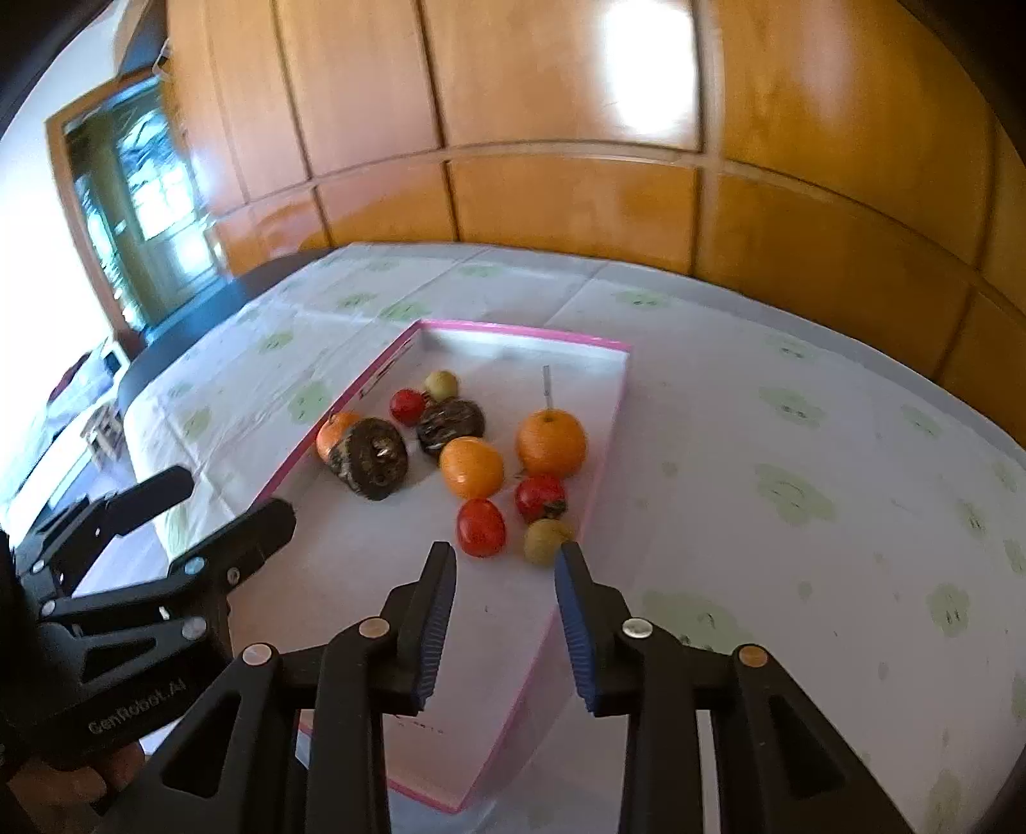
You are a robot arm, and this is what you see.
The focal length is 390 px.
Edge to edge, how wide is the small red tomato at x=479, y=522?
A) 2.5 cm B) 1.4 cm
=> A
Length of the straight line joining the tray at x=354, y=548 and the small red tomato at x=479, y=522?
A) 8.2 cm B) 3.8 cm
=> A
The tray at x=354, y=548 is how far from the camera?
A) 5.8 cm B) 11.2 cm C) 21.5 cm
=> C
